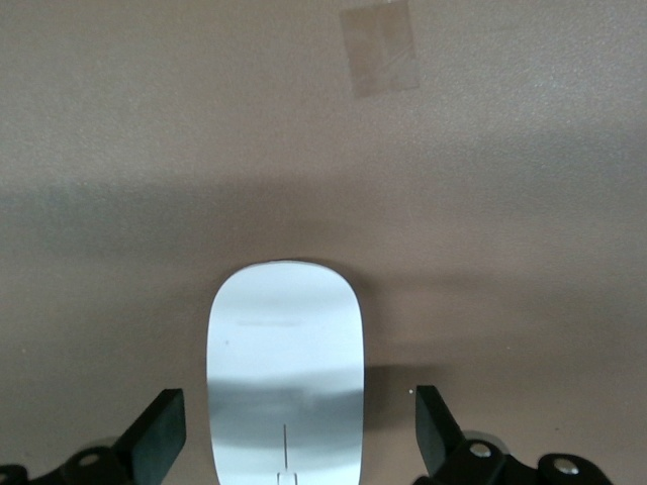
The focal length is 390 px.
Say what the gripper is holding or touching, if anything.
Nothing
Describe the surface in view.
A plain, slightly shiny brownish-grey surface
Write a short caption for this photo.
White computer mouse between open black gripper fingers
How far apart are the fingertips and the mouse at pixel (x=286, y=379), in meters? Just the number.
0.025
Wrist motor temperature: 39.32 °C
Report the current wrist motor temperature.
The wrist motor temperature is 39.32 °C.
